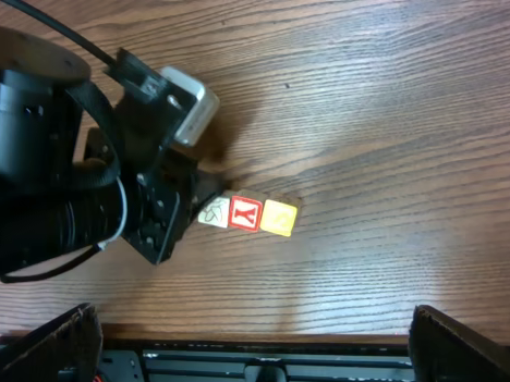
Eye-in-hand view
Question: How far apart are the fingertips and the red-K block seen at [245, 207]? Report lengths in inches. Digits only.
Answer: 9.0

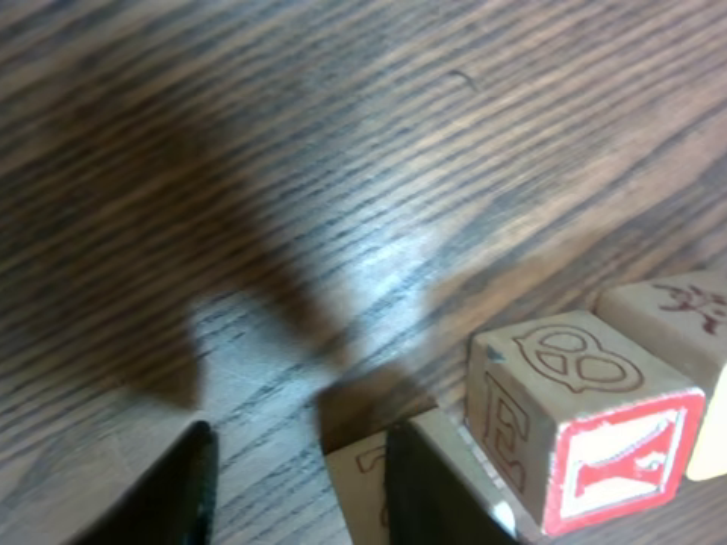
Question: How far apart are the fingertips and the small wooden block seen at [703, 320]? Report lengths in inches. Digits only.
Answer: 3.4

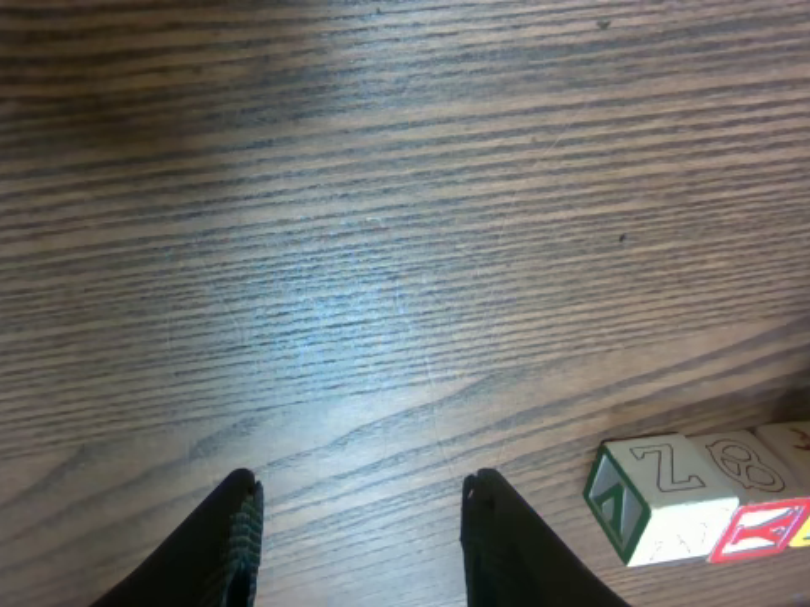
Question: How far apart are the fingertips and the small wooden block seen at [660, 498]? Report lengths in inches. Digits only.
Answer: 4.9

